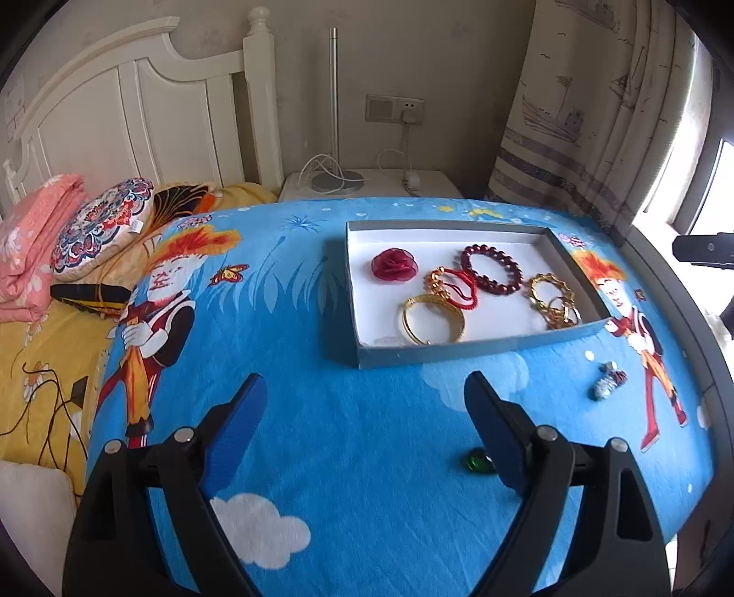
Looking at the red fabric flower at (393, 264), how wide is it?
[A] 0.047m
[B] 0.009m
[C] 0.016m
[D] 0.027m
[A]
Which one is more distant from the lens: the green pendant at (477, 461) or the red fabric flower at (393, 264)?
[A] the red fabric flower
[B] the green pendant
[A]
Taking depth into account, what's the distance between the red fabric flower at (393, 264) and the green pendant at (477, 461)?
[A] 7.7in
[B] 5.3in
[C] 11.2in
[A]
